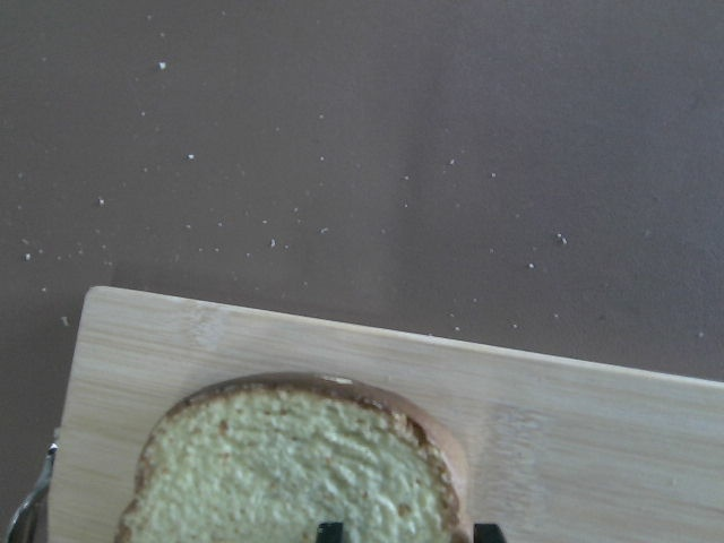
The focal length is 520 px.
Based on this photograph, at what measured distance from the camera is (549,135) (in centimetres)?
18.8

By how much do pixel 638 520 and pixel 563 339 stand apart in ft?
0.19

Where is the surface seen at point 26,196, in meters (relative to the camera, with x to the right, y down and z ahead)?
(-0.149, -0.032, 0.230)

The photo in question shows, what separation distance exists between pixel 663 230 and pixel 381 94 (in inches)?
4.40

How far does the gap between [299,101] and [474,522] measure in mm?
165

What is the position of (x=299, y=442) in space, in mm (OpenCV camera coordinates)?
(-19, 52, 158)

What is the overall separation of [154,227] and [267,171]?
5.3cm

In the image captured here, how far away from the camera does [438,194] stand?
19.4 centimetres

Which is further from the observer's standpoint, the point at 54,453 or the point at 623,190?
the point at 54,453

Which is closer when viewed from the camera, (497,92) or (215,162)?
(497,92)

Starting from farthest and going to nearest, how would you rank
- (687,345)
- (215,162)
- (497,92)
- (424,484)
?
1. (215,162)
2. (497,92)
3. (687,345)
4. (424,484)

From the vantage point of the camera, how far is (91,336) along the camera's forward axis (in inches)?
7.83

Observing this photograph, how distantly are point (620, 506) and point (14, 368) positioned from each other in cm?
23.8

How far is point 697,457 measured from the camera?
6.11 inches

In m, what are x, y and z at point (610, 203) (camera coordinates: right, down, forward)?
(0.086, -0.023, 0.181)

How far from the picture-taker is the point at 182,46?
222 millimetres

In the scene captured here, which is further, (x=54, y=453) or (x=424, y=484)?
(x=54, y=453)

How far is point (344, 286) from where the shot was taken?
197 millimetres

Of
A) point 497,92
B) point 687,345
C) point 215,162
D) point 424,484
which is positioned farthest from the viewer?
point 215,162

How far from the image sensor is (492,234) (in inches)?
7.41

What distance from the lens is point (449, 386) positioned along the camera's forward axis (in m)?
0.17

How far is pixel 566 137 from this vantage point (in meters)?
0.19

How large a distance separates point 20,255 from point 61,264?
22 millimetres
